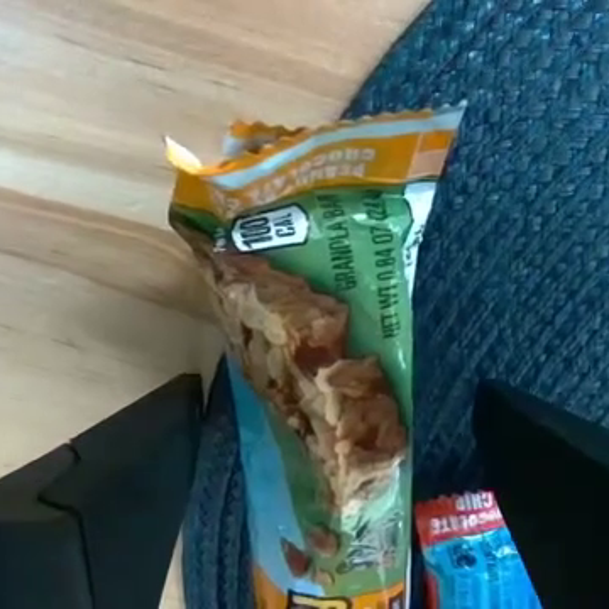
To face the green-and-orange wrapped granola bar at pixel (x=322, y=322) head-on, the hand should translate 0.7cm left and 2.6cm up.
